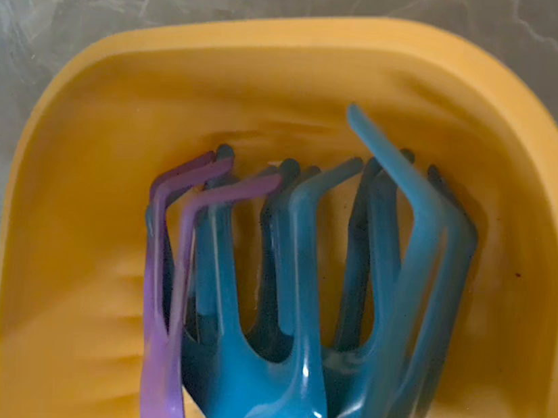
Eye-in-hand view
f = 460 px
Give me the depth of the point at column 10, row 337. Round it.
15 centimetres
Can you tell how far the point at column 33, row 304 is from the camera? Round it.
16 centimetres
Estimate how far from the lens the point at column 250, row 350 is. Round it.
13 centimetres
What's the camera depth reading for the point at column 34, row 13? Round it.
28 centimetres
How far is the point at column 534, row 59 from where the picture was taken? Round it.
14 centimetres
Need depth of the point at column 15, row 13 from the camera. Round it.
29 centimetres
